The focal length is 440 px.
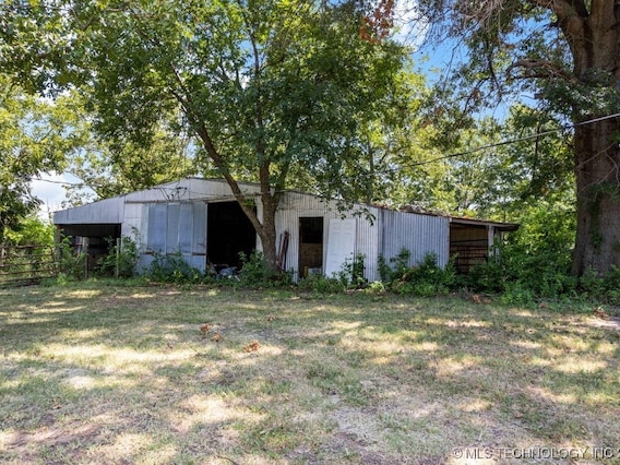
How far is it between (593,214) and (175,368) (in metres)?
8.54

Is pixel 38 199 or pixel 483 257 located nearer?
pixel 483 257

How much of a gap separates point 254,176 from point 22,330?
33.3ft

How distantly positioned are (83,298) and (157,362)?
5346 millimetres

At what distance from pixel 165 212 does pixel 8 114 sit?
308 inches

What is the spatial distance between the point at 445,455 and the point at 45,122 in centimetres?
1909

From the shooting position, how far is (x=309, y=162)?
849cm

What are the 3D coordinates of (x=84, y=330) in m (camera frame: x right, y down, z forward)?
(-2.81, 1.22, 5.41)

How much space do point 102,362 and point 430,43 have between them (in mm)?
6997

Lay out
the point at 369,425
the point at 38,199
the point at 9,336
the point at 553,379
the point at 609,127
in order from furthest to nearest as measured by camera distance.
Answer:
the point at 38,199
the point at 609,127
the point at 9,336
the point at 553,379
the point at 369,425

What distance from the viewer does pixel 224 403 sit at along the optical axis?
3.07 meters

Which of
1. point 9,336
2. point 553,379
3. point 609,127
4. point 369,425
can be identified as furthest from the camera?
point 609,127

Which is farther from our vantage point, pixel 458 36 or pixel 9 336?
pixel 458 36

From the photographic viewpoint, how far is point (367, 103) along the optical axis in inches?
395

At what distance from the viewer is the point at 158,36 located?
8809mm

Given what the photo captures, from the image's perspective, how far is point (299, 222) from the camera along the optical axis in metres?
11.3

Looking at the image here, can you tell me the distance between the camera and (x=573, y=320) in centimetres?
615

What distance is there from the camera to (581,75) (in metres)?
8.02

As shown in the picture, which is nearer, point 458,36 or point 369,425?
point 369,425

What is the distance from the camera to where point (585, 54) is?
8.76 metres

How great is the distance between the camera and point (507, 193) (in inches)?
672

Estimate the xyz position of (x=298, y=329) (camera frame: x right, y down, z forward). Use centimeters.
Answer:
(-15, 122, 558)

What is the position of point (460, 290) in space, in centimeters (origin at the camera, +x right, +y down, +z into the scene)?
(310, 121, 921)
